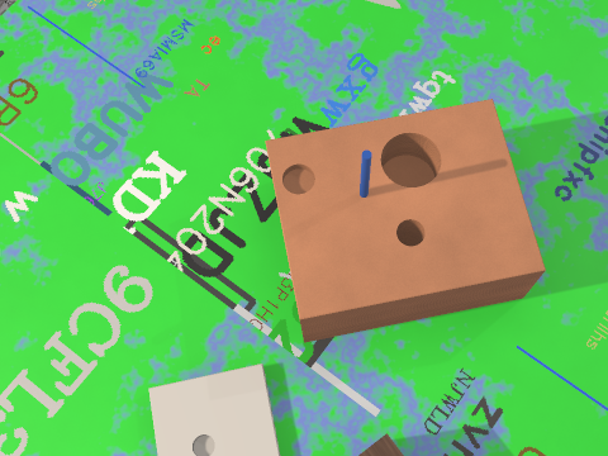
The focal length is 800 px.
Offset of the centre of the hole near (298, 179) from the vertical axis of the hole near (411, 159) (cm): 6.4
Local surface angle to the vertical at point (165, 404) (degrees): 90
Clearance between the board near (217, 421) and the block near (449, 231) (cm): 2.7
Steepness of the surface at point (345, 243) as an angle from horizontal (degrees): 0
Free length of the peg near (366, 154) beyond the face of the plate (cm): 5.0
